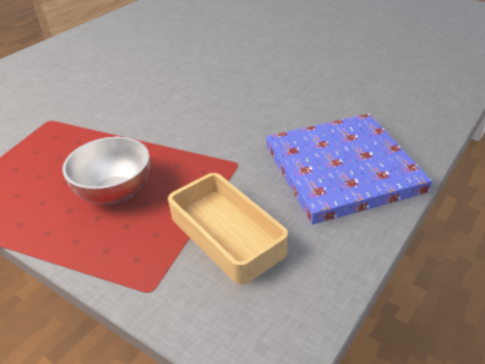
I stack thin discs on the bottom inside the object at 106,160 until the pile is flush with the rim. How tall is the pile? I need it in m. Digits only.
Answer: 0.052
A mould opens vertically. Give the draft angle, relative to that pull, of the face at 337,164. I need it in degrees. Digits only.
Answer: 90
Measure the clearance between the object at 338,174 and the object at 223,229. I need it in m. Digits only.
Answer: 0.055
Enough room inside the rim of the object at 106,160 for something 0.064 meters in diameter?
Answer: Yes.
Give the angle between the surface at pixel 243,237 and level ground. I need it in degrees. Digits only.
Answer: 0
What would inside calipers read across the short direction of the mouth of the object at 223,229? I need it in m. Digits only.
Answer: 0.072
